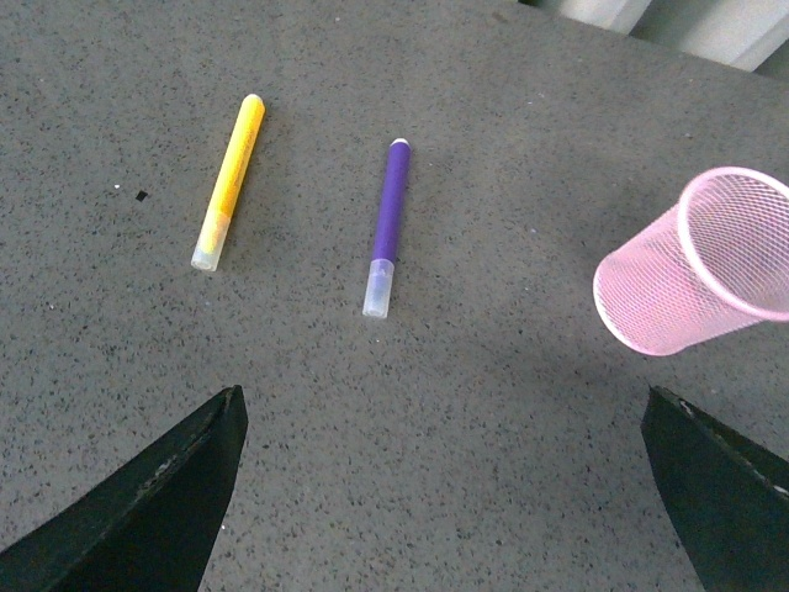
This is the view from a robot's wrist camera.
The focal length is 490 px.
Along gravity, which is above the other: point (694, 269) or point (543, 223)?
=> Point (694, 269).
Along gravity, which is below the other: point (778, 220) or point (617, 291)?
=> Point (617, 291).
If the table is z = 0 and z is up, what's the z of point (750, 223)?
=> 7.4 centimetres.
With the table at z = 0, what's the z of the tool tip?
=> 18.6 centimetres.
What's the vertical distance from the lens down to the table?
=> 28.6 centimetres.
